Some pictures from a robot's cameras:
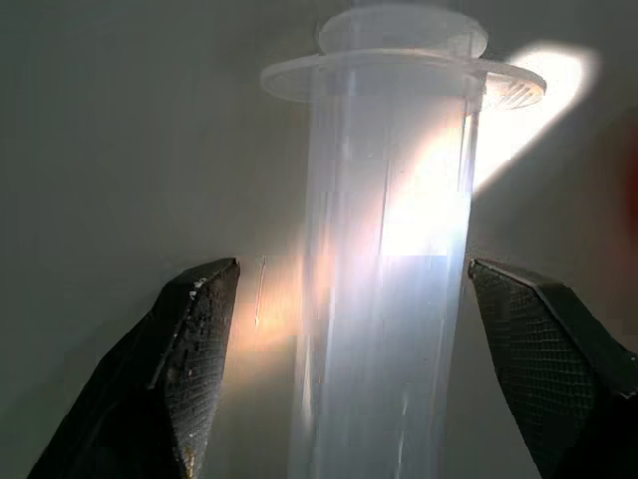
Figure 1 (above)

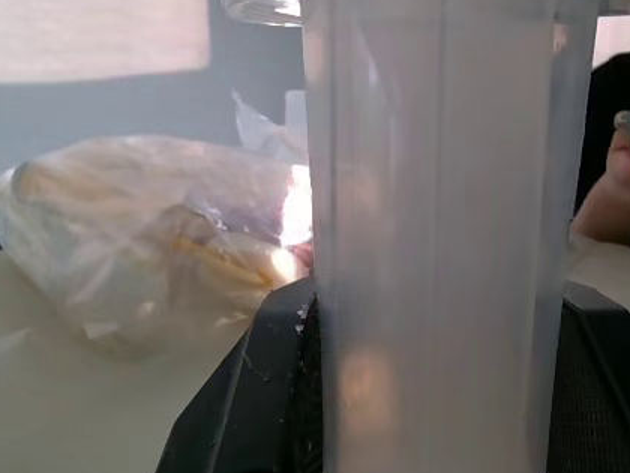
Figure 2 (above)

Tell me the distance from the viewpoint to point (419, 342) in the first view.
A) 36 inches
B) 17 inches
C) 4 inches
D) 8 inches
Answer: C
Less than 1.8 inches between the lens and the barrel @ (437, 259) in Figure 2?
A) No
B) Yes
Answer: A
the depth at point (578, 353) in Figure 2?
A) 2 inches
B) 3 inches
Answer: B
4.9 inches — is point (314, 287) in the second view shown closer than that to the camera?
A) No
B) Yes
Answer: B
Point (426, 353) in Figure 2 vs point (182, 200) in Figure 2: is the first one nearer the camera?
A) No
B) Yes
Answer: B
